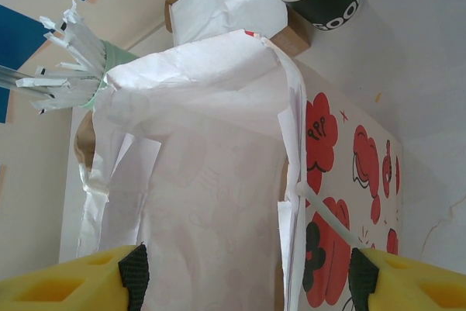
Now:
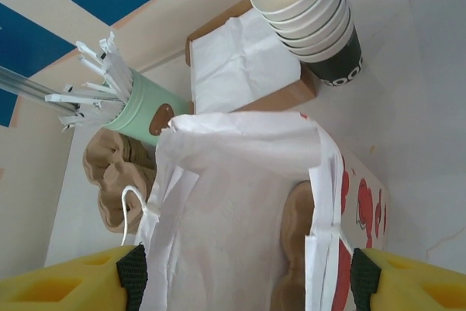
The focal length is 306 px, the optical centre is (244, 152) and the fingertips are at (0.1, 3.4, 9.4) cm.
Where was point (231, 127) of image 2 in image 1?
[175, 72]
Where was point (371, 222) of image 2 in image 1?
[376, 179]
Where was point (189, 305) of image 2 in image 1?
[169, 293]
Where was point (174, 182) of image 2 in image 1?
[123, 152]
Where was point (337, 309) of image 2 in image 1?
[334, 289]
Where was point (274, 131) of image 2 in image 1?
[225, 67]
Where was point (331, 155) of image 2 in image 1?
[295, 87]
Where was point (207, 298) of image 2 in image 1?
[192, 283]
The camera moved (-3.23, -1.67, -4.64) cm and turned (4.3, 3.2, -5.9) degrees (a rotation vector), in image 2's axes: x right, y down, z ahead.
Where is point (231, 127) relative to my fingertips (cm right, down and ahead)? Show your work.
Same point in image 1: (175, 72)
Lens distortion: small
Corrected for the turn = (175, 72) rotated by (-4.3, -3.2, 5.9) degrees = (166, 88)
Disparity in x = 166 - 231 = -65 px
Pixels from centre = 166 - 244 = -78 px
Depth = (focal length * move right - pixels from centre * move ahead) / disparity = (306 * (-3.23) - (-78) * (-4.64)) / (-65) = (-988.38 - 361.92) / (-65) = -1350.3 / (-65) = 20.8 cm
Right of the camera = (x - centre x) * depth / focal length = (231 - 244) * 20.8 / 306 = -0.9 cm
Down from the camera = (y - centre y) * depth / focal length = (127 - 152) * 20.8 / 306 = -1.7 cm
Offset = (right, down, depth) - fingertips = (-0.9, -1.7, 20.8) - (0.1, 3.4, 9.4) = (-1.0, -5.1, 11.4) cm
If I closed now, would that point be between the fingertips? no
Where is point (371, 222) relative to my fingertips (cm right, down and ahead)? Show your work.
Same point in image 1: (376, 179)
Lens distortion: small
Corrected for the turn = (376, 179) rotated by (-4.3, -3.2, 5.9) degrees = (353, 214)
Disparity in x = 353 - 371 = -18 px
Pixels from centre = 353 - 244 = 109 px
Depth = (focal length * move right - pixels from centre * move ahead) / disparity = (306 * (-3.23) - 109 * (-4.64)) / (-18) = (-988.38 - (-505.76)) / (-18) = -482.62 / (-18) = 26.8 cm
Right of the camera = (x - centre x) * depth / focal length = (371 - 244) * 26.8 / 306 = 11.1 cm
Down from the camera = (y - centre y) * depth / focal length = (222 - 152) * 26.8 / 306 = 6.1 cm
Offset = (right, down, depth) - fingertips = (11.1, 6.1, 26.8) - (0.1, 3.4, 9.4) = (11.0, 2.7, 17.4) cm
If I closed now, would that point be between the fingertips? no
